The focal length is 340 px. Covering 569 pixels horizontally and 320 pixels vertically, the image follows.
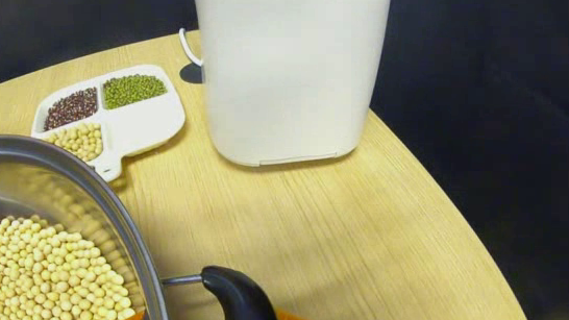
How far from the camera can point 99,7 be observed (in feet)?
1.406

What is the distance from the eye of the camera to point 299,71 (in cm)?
19.5

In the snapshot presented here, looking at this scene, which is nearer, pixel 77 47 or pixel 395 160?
pixel 395 160

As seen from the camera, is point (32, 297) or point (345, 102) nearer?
point (32, 297)

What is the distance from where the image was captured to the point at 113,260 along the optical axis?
0.159 m

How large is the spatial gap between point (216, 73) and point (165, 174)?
0.102 metres

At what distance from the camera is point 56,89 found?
1.160 ft

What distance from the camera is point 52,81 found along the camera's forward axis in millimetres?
370

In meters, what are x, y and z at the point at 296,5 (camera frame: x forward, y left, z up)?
(0.165, -0.011, 0.094)

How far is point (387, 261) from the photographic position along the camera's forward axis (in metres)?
0.204

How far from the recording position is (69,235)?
16.7 centimetres

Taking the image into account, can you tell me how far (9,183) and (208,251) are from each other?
13.7 cm

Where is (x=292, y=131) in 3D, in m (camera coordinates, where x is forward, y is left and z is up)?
(0.227, -0.006, 0.021)

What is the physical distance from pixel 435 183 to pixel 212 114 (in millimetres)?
189

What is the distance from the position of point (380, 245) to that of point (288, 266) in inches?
2.56

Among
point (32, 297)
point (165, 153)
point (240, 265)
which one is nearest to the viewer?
point (32, 297)

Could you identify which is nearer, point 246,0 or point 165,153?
point 246,0

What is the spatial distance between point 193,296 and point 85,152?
163 millimetres

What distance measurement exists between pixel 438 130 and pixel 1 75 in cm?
83.5

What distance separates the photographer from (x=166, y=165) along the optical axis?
0.255m

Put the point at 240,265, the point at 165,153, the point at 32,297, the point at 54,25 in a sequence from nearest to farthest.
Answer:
the point at 32,297
the point at 240,265
the point at 165,153
the point at 54,25

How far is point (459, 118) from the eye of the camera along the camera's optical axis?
0.591 meters

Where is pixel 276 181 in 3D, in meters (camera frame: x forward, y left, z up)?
(0.250, 0.005, -0.018)
